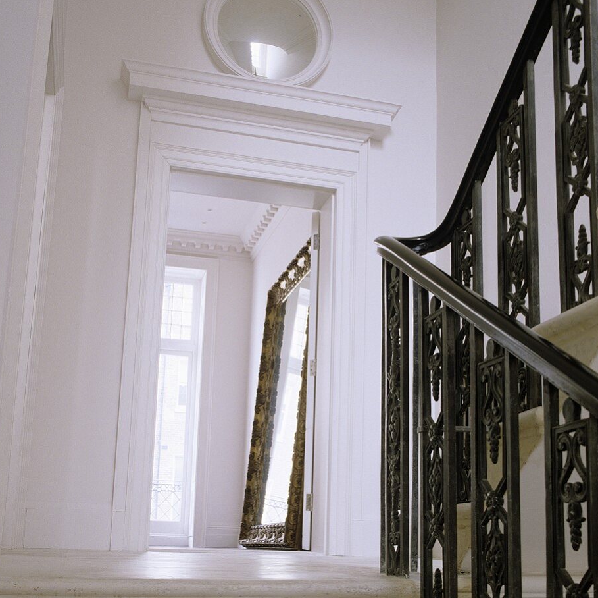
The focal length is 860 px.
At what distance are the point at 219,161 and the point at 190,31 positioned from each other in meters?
0.78

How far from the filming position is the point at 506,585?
1.82 metres

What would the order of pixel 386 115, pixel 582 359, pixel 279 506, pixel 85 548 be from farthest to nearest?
pixel 279 506
pixel 386 115
pixel 85 548
pixel 582 359

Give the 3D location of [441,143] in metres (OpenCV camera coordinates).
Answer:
(0.86, -0.93, 5.13)

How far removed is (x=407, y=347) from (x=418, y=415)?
25 cm

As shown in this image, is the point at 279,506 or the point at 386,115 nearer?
the point at 386,115

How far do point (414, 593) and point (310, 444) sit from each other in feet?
8.73

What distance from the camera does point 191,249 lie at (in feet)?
31.7

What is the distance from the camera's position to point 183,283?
10.0m

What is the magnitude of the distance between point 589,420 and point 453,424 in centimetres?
68

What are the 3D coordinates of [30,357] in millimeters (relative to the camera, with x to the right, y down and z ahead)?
(-1291, 280, 4124)

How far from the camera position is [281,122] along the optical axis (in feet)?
16.0

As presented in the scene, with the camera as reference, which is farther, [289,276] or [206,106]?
[289,276]

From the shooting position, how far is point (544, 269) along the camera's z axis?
396 centimetres

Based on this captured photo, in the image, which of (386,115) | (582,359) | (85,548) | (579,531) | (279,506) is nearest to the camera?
(579,531)

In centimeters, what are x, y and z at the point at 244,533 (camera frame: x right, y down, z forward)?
(-51, 219, 807)

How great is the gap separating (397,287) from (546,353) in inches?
45.5

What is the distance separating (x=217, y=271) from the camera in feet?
31.7

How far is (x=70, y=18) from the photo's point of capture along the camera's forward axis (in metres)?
4.63

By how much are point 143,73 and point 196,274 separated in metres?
5.39

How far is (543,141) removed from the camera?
4.06 meters

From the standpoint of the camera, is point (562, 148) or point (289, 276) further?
point (289, 276)

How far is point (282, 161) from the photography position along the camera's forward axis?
4.86m
